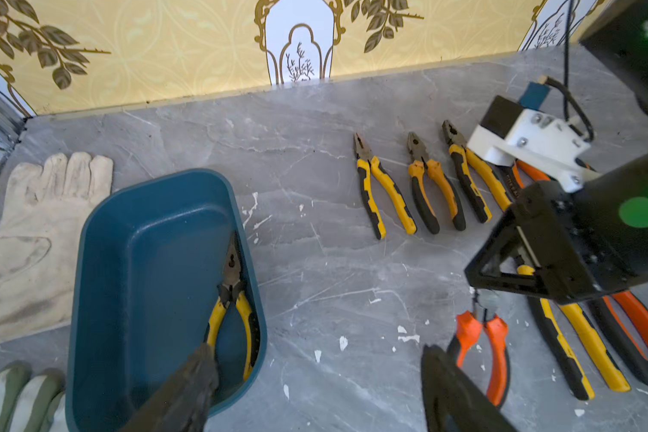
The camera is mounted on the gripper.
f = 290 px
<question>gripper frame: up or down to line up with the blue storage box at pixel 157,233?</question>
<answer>The gripper should go down.</answer>
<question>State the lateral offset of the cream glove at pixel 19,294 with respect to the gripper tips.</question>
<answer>Close to 34.2 cm left.</answer>
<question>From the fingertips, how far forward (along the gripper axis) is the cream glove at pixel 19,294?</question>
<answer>18.9 cm more.</answer>
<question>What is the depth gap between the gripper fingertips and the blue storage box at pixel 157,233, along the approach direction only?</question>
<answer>24.9 cm from the fingertips.</answer>
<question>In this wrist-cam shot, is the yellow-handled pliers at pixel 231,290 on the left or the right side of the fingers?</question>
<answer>Left, judging by the image.</answer>
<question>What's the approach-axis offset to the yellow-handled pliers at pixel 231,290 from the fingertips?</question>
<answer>Roughly 17.9 cm.</answer>
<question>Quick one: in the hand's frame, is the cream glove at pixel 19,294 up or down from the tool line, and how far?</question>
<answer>Shift 15.8 cm down.</answer>
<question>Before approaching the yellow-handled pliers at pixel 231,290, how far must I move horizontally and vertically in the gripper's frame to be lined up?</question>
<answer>Move 9.0 cm left and 14.3 cm down.</answer>
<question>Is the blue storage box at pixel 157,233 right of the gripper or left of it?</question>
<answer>Left for the blue storage box at pixel 157,233.</answer>
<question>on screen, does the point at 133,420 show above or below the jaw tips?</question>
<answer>The point at 133,420 appears below the jaw tips in the image.</answer>
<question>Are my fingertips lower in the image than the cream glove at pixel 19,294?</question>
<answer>Yes.</answer>
